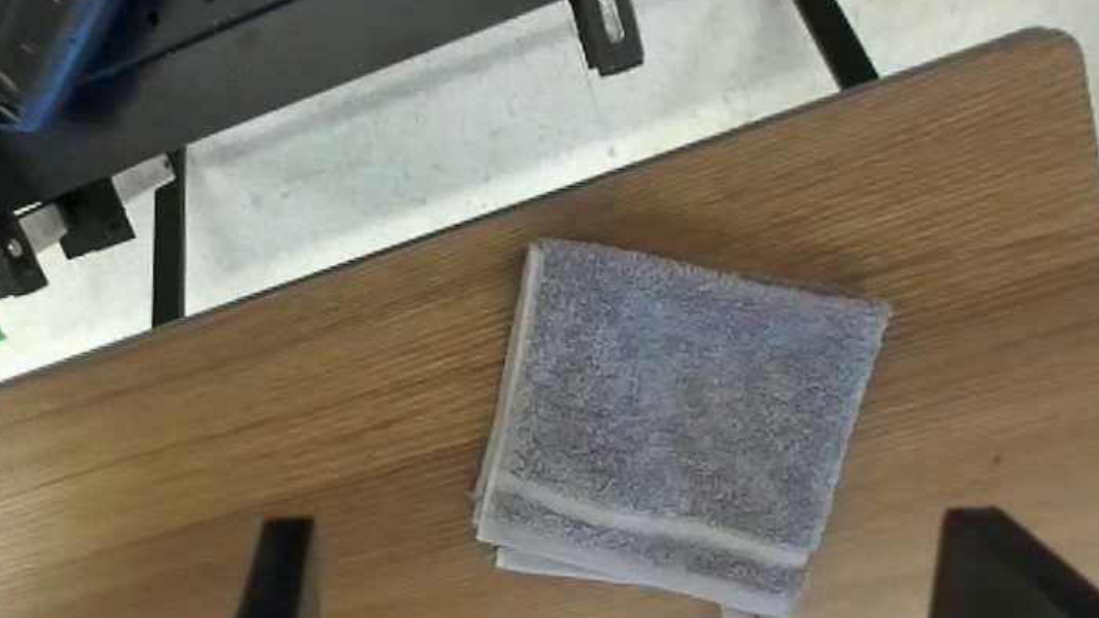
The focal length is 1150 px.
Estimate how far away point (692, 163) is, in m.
0.543
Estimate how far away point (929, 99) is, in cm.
51.8
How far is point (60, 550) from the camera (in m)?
0.659
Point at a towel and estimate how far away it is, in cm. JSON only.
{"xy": [684, 376], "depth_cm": 56.2}
